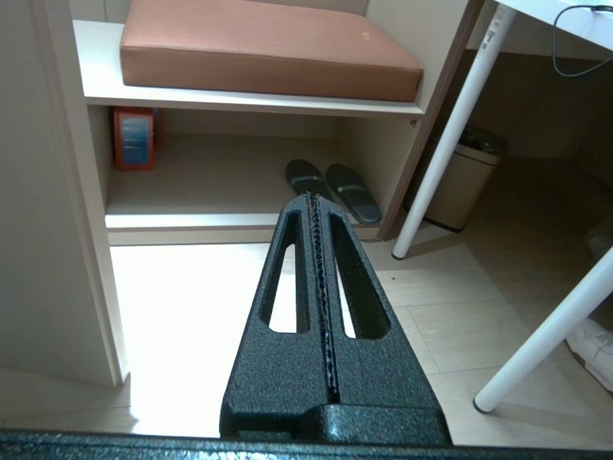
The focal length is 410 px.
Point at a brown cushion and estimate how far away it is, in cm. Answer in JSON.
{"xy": [228, 45], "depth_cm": 90.6}
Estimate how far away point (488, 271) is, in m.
1.220
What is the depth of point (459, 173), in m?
1.250
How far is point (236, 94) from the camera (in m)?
0.926
